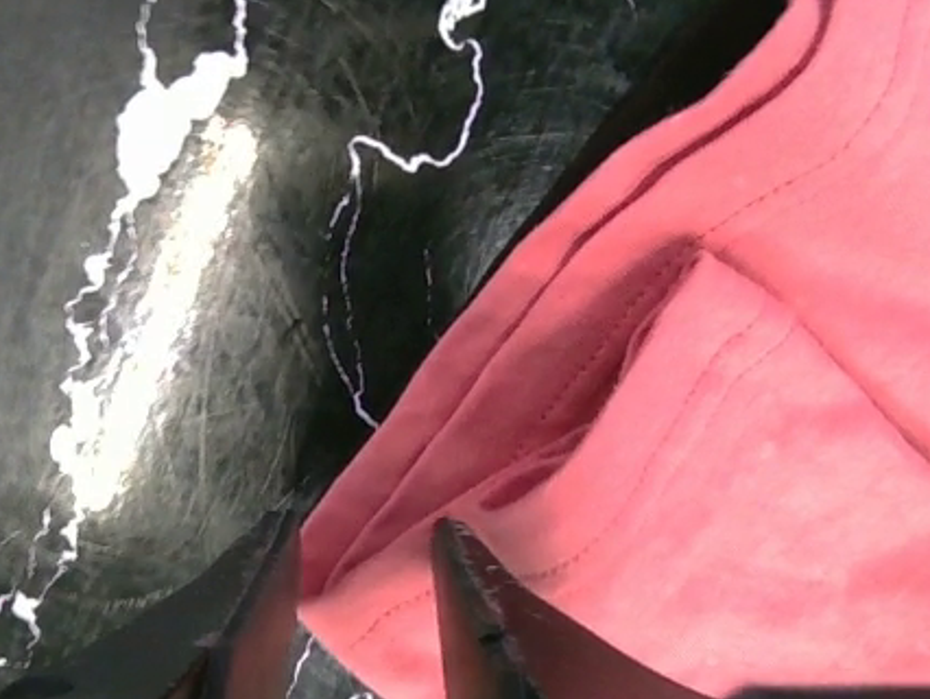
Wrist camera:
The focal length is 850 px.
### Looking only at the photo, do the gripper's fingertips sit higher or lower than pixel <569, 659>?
Higher

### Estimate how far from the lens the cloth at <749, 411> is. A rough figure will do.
139mm

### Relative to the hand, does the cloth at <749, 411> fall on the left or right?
Right

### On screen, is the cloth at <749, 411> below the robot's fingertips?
No

